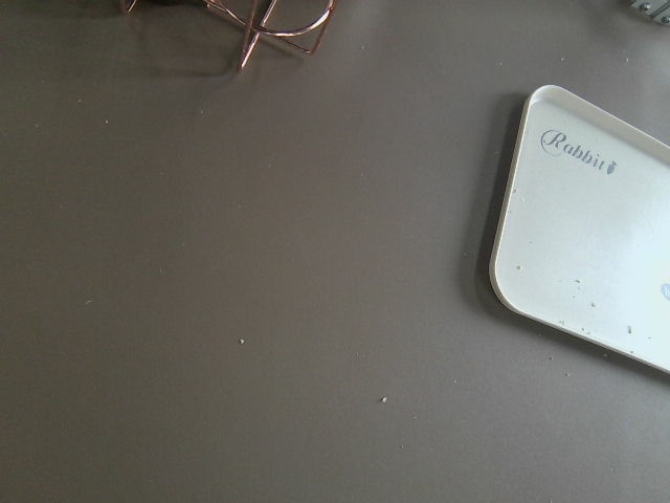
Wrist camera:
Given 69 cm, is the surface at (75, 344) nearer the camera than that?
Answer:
Yes.
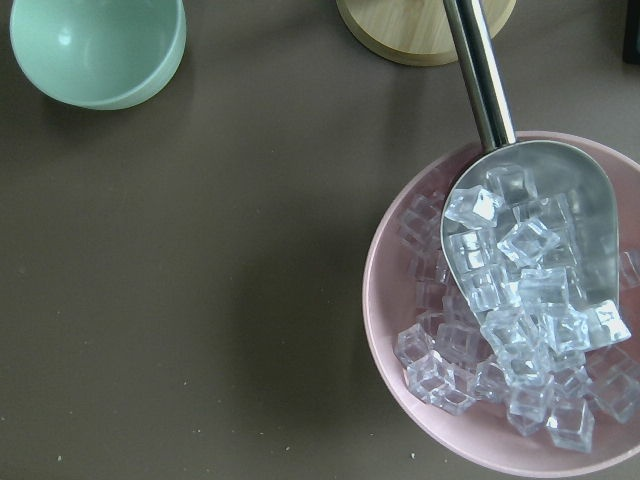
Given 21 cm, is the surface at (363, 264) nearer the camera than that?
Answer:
No.
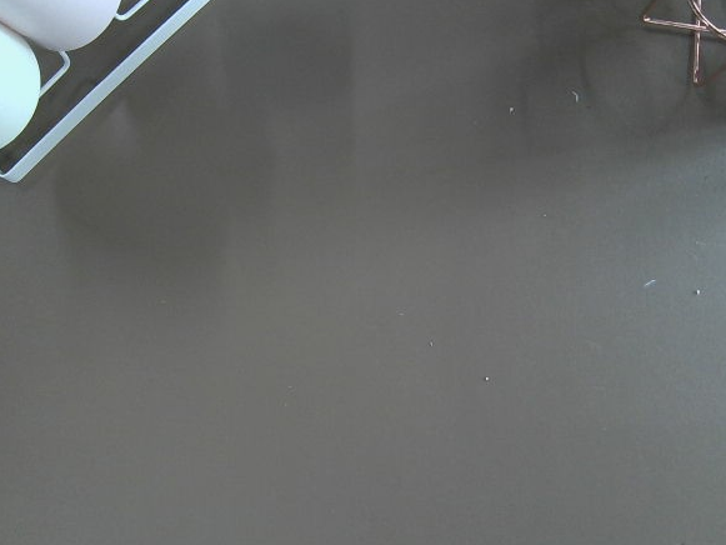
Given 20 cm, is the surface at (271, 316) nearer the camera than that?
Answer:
No.
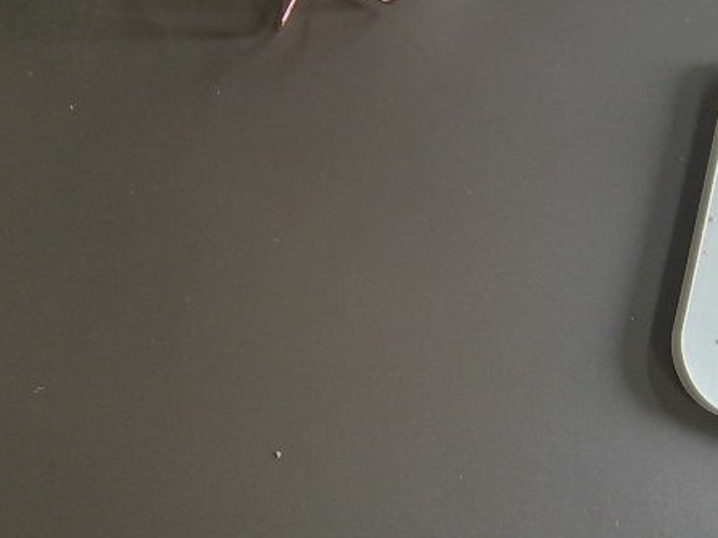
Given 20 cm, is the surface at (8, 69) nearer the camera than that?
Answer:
No.
